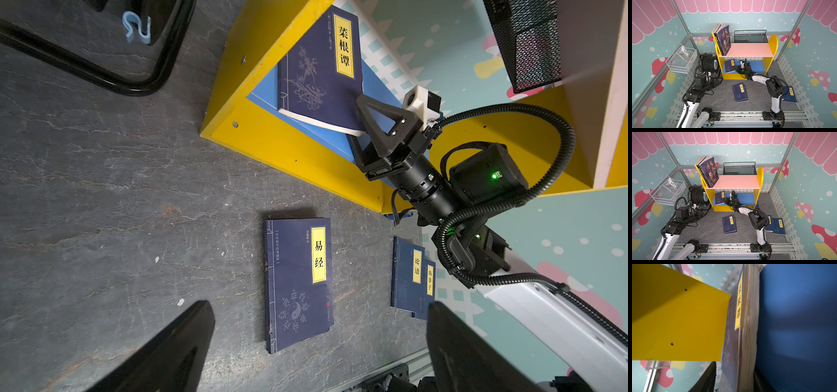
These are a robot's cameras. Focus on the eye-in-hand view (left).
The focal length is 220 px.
### By how much does the camera's distance to the point at (417, 52) exceed its distance to the point at (474, 259)?
333 mm

### By how much does the camera's distance to the navy book @ (319, 67) exceed its distance to the point at (473, 345)?
207 mm

### what depth is the point at (114, 102) at
266 mm

### Can you tell how far the point at (99, 67) is from the camera?
255 mm

### distance from camera to the point at (84, 173)?
238 mm

### Compute the depth of the point at (206, 161) in camera coordinates.
329 mm

### Distance of the point at (206, 161) relative to the navy book @ (319, 67)?
206 mm

